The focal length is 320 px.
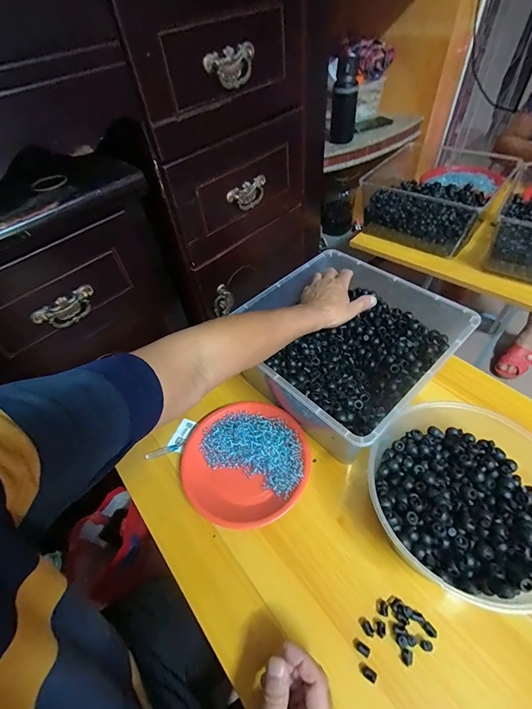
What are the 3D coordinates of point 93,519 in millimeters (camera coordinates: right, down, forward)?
(-427, 410, 806)

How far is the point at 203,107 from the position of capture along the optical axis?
444 mm

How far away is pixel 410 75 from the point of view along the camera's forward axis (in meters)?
1.296

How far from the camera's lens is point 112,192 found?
433mm

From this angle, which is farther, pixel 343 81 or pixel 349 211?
pixel 349 211

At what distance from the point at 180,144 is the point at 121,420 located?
383 mm

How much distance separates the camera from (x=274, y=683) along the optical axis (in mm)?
311

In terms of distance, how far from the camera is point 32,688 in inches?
7.85

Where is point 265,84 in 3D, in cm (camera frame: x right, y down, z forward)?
(0.0, -42.2, 50.7)

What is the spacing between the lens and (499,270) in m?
0.754

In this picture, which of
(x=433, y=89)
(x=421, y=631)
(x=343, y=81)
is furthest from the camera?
(x=433, y=89)

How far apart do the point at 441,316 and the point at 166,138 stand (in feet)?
1.606

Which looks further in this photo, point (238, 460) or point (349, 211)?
point (349, 211)

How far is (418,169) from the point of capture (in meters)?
1.439

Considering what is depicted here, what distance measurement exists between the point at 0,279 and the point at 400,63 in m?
1.637

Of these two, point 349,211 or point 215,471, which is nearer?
point 215,471

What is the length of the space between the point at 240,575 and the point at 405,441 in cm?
33.8

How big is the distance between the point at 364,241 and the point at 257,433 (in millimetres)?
666

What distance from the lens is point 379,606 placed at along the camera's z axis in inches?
15.53

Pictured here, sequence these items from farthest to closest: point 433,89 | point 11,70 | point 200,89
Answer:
point 433,89, point 200,89, point 11,70

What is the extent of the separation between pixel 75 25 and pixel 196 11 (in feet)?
0.473

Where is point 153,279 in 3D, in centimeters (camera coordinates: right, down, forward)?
(-19.8, -13.1, 57.2)

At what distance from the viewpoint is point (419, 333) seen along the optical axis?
1.834 ft
